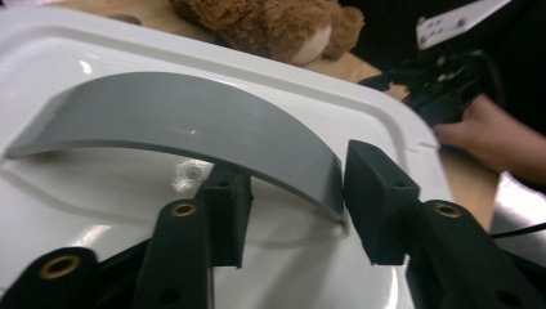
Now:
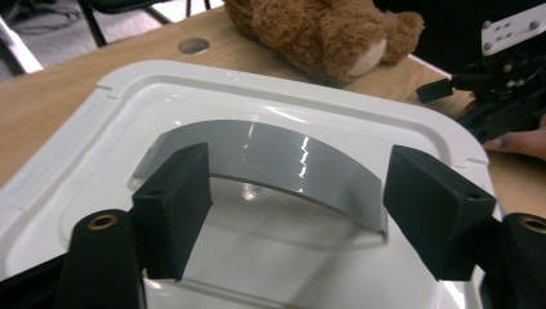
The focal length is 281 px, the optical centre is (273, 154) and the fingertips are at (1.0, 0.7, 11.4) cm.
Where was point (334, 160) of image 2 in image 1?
[294, 130]
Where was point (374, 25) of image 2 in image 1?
[319, 9]
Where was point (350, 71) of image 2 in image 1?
[296, 57]
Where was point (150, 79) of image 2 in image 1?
[43, 30]
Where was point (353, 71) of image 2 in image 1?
[298, 57]
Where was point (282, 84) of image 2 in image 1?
[224, 53]
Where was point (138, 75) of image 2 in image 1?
[24, 22]
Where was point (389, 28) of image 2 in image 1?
[334, 15]
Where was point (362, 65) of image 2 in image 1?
[307, 51]
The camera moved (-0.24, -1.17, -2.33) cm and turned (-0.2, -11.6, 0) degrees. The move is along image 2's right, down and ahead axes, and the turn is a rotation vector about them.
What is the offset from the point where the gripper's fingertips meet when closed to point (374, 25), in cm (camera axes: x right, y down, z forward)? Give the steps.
In image 1: (319, 9)
Lens distortion: small
Corrected for the turn = (319, 9) rotated by (0.2, 11.6, 0) degrees = (380, 0)
Parallax in y = 0 − 25 = -25 px
Pixels from centre = 0 − 154 = -154 px
Depth = (focal length × move down − pixels from centre × move ahead) / parallax = (281 × (-1.17) − (-154) × (-2.33)) / (-25) = (-328.77 − 358.82) / (-25) = -687.59 / (-25) = 27.5 cm
Right of the camera ≈ 10.0 cm
Down from the camera ≈ -12.8 cm
Offset = (right, down, depth) − fingertips = (10.0, -12.8, 27.5) − (1.0, 0.7, 11.4) = (9.0, -13.5, 16.1) cm
Would the fingertips close on that exact spot? no
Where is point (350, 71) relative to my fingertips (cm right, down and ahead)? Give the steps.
In image 1: (296, 57)
Lens distortion: small
Corrected for the turn = (296, 57) rotated by (0.2, 11.6, 0) degrees = (355, 52)
Parallax in y = 52 − 71 = -19 px
Pixels from centre = 52 − 154 = -102 px
Depth = (focal length × move down − pixels from centre × move ahead) / parallax = (281 × (-1.17) − (-102) × (-2.33)) / (-19) = (-328.77 − 237.66) / (-19) = -566.43 / (-19) = 29.8 cm
Right of the camera ≈ 8.3 cm
Down from the camera ≈ -8.9 cm
Offset = (right, down, depth) − fingertips = (8.3, -8.9, 29.8) − (1.0, 0.7, 11.4) = (7.3, -9.6, 18.4) cm
Would the fingertips close on that exact spot? no
